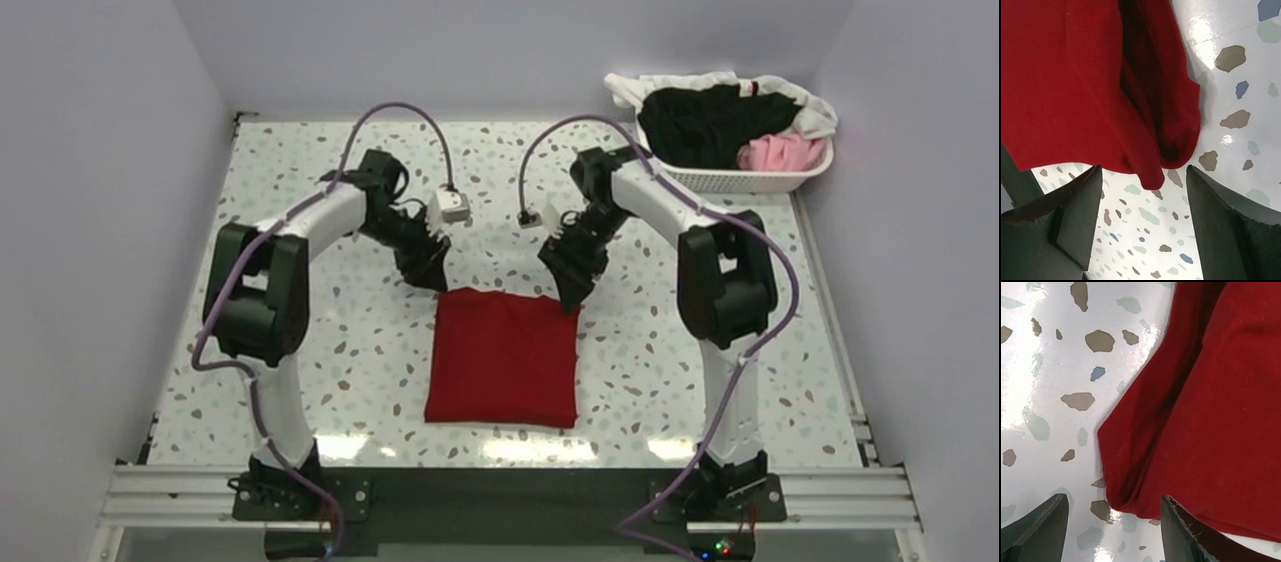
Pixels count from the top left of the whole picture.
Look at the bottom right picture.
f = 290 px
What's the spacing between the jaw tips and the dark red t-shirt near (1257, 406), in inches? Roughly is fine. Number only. 5
